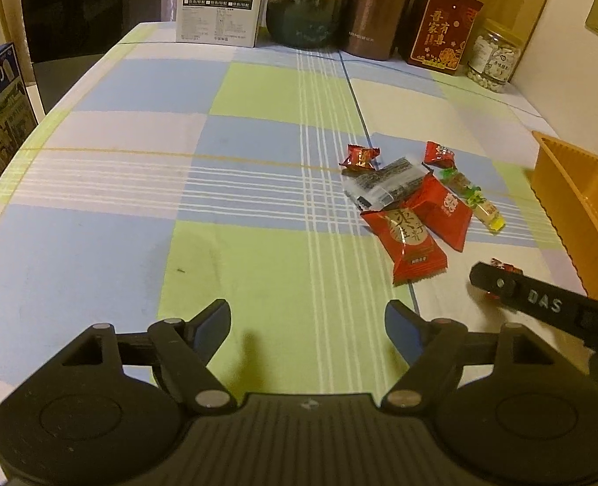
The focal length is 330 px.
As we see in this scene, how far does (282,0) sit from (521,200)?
451 millimetres

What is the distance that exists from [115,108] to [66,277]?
0.217m

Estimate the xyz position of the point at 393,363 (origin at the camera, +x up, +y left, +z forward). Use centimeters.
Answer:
(-7.8, -6.0, 19.5)

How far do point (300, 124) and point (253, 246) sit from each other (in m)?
0.168

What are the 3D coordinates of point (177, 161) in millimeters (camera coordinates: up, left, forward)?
(72, 108, 271)

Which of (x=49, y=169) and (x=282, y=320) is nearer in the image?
(x=282, y=320)

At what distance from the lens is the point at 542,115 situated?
52.7 cm

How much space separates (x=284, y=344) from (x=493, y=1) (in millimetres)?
744

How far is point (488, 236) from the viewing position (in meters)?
0.276

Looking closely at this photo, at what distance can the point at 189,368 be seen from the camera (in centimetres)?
7.3

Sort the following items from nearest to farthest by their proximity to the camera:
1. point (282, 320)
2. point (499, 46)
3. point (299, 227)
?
1. point (282, 320)
2. point (299, 227)
3. point (499, 46)

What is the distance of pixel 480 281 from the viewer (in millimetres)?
207

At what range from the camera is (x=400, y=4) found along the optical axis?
1.374ft

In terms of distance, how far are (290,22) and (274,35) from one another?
4.2 centimetres

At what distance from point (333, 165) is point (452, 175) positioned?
4.84 inches

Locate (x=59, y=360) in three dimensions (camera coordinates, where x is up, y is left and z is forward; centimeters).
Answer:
(-3.2, 6.5, 6.7)

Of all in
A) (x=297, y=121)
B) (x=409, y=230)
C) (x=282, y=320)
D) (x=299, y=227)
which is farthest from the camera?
(x=297, y=121)

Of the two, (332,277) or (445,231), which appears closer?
(332,277)

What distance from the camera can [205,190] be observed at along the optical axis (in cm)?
25.6

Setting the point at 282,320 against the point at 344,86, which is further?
the point at 344,86

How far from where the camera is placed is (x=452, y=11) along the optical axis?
41.6cm

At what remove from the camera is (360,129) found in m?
0.350

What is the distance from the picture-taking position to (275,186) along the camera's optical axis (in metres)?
0.272
